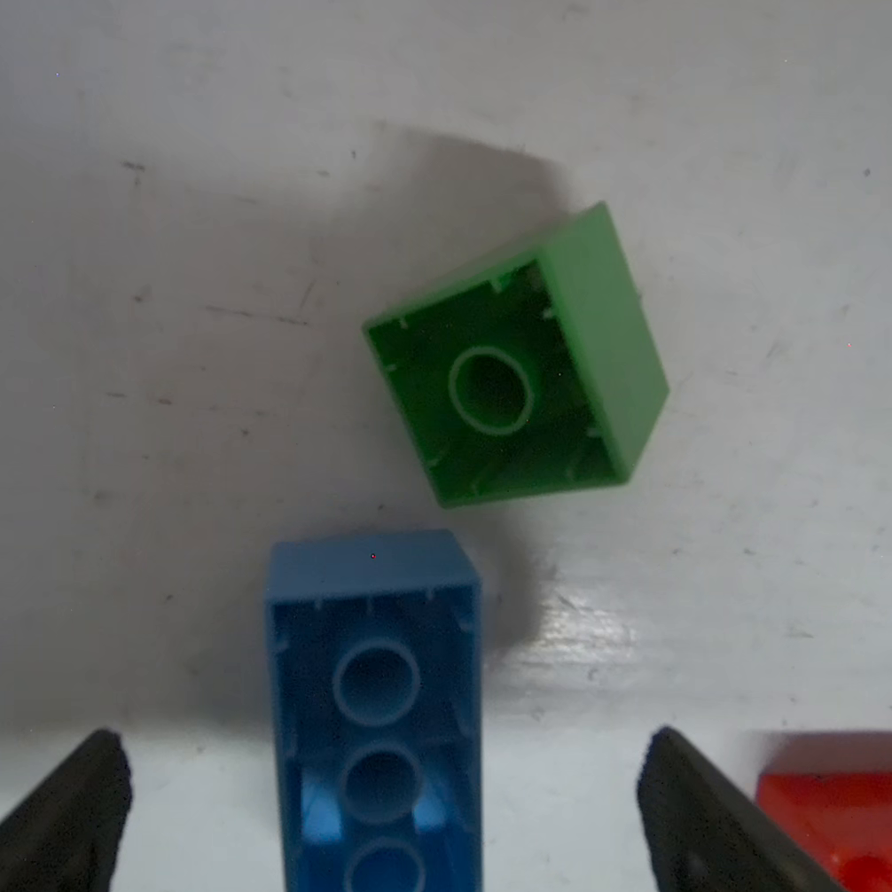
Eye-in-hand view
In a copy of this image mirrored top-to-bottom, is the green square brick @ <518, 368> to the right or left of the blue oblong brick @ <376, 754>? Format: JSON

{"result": "right"}

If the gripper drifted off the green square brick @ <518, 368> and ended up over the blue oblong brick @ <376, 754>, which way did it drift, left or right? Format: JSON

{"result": "left"}

